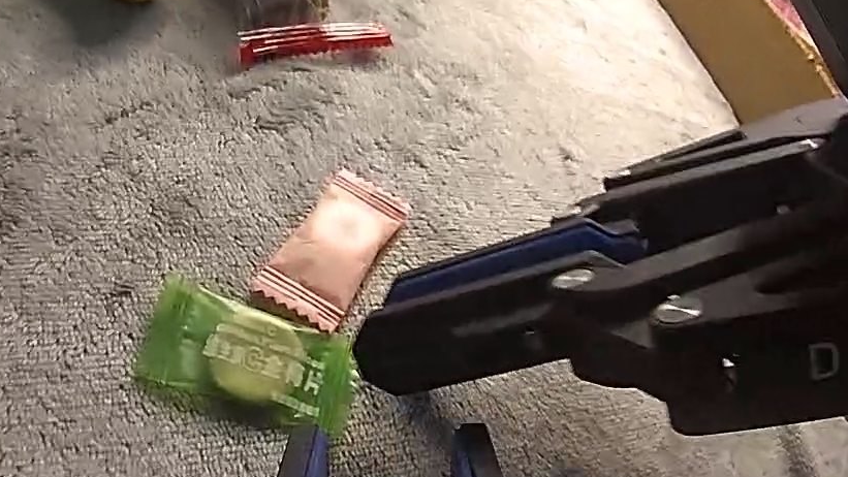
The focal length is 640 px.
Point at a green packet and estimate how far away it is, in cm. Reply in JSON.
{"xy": [209, 349], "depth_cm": 13.3}
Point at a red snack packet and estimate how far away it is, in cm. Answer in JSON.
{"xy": [324, 260], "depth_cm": 15.6}
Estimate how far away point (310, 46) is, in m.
0.19
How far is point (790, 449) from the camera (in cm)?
20.2
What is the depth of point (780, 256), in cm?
8.2
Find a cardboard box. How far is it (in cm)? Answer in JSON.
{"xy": [765, 69], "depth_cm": 29.9}
